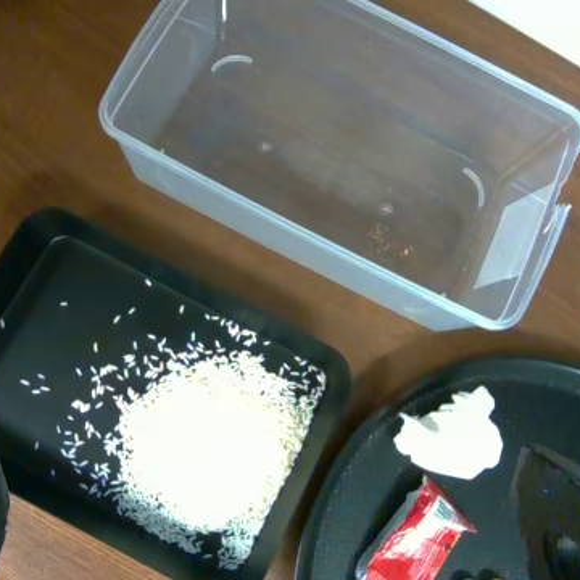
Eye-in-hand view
Prompt: Across the image, toward the round tray seen at <564, 410>, which way does the white tissue need to go? Left or right?
Response: Right

Prompt: So if the arm pushes the gripper 0.1 m forward, do the fingertips end up past the round tray seen at <564, 410> or not?
Response: No

